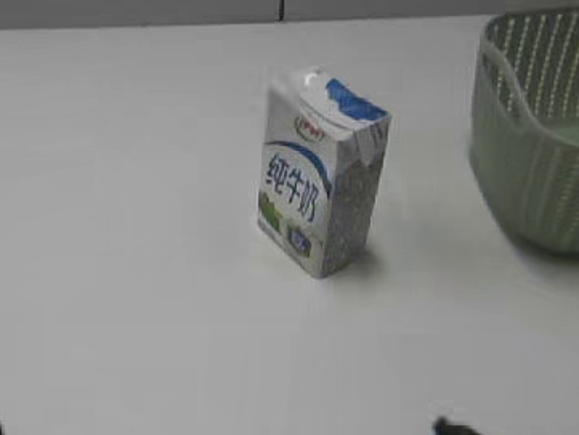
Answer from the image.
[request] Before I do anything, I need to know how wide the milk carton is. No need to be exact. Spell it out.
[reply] three inches
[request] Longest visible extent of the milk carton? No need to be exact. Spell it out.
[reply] five inches
